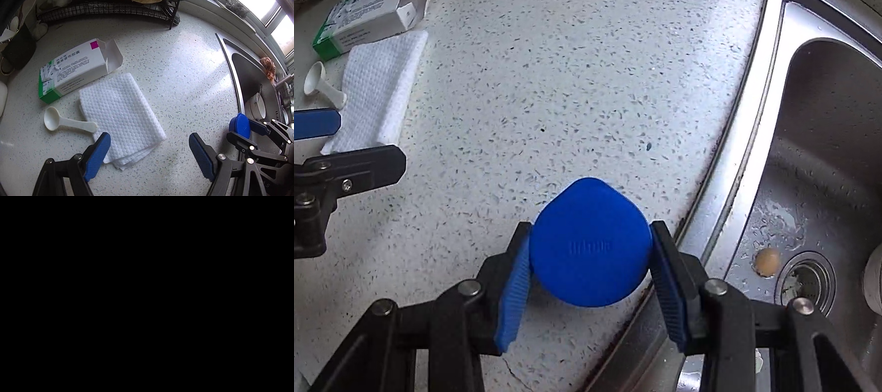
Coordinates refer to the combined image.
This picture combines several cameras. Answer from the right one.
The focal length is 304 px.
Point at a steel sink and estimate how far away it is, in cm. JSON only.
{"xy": [854, 131], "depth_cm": 25.0}
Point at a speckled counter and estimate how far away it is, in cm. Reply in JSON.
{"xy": [571, 71], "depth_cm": 16.8}
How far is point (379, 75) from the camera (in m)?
0.172
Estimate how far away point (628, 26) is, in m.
0.180
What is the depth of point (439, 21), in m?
0.193
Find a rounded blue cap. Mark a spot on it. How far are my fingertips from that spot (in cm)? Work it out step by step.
Where the fingertips would meet: at (595, 236), depth ≈ 12.9 cm
Rounded blue cap: at (590, 242), depth ≈ 9.8 cm
Ahead = object depth - fingertip depth = 9.8 - 12.9 = -3.1 cm
Right of the fingertips ≈ -0.2 cm
Down from the fingertips ≈ -0.6 cm
Total distance = √(ahead² + right² + down²) = √((-3.1)² + (-0.2)² + (-0.6)²) = 3.2 cm
